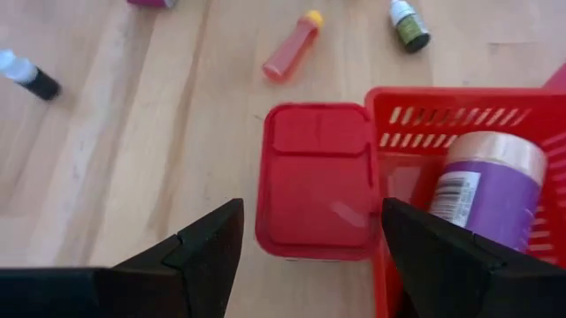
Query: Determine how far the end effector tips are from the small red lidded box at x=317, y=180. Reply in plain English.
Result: roughly 1.2 centimeters
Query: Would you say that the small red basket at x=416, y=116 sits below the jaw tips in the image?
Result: No.
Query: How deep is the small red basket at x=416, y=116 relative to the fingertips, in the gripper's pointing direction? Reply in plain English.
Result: Something like 6.6 centimeters.
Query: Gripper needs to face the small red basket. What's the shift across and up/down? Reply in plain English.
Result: You'd go 6.5 centimeters to the right and 2.3 centimeters up.
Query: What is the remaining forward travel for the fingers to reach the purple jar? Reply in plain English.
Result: The purple jar is 3.2 centimeters ahead.
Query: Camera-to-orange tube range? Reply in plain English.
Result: I'd estimate 22.1 centimeters.
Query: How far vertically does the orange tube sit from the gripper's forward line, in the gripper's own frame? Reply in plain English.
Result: Jog 6.1 centimeters up.
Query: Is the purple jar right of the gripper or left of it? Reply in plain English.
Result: The answer is right.
